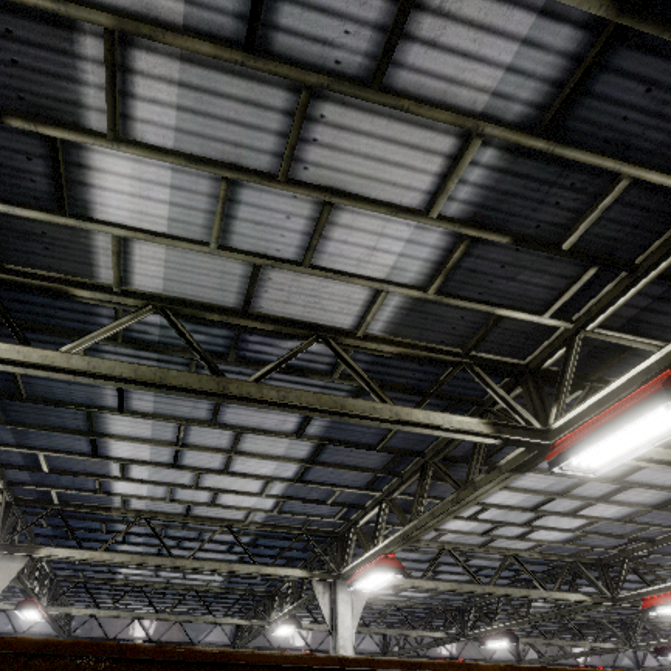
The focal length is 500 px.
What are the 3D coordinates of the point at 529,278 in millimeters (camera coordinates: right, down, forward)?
(2045, -615, 5476)

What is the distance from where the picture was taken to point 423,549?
1377cm

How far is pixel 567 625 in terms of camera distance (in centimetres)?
2351

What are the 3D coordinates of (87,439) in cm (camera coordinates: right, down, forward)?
(-431, 180, 828)

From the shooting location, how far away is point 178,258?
506cm

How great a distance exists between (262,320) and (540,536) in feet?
34.9

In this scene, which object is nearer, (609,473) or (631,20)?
(631,20)

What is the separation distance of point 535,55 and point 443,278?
7.20 feet

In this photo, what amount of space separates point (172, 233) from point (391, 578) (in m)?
8.21

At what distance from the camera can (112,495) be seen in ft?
33.5

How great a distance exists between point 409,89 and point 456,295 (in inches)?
96.1

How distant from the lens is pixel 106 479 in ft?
31.2

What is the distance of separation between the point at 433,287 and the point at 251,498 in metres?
7.14

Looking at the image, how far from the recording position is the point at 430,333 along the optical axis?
6.20 m

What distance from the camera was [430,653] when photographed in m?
25.9

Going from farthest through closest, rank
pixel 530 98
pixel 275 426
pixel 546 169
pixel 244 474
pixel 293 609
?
pixel 293 609
pixel 244 474
pixel 275 426
pixel 546 169
pixel 530 98

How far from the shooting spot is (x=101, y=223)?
4.59 metres

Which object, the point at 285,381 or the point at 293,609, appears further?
the point at 293,609

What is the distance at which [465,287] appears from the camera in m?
5.56

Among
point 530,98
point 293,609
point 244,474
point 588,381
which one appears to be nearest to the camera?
point 530,98

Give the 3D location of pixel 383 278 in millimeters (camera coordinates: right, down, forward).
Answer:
(499, -620, 5399)

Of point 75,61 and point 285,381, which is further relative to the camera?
point 285,381

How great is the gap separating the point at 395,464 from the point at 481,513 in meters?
3.28
